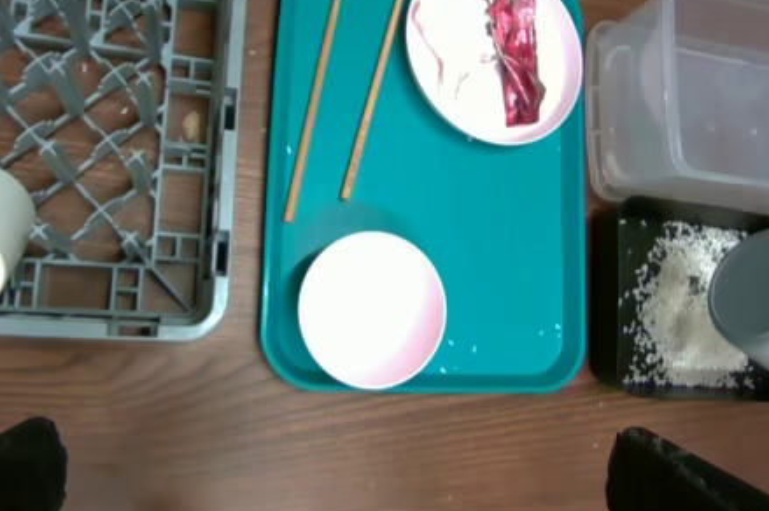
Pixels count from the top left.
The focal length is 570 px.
[request] What would you say the width of the pink bowl at [373, 291] is?
[1] 11.6 cm [2] 17.8 cm
[reply] 1
[request] Please report the distance between the lens and the teal tray.
[1] 52.8 cm [2] 28.6 cm [3] 180.3 cm [4] 97.6 cm
[reply] 1
[request] What's the straight distance from the teal tray at [482, 202] over to the white plate at [447, 4]?
[1] 18.5 cm [2] 30.2 cm
[reply] 1
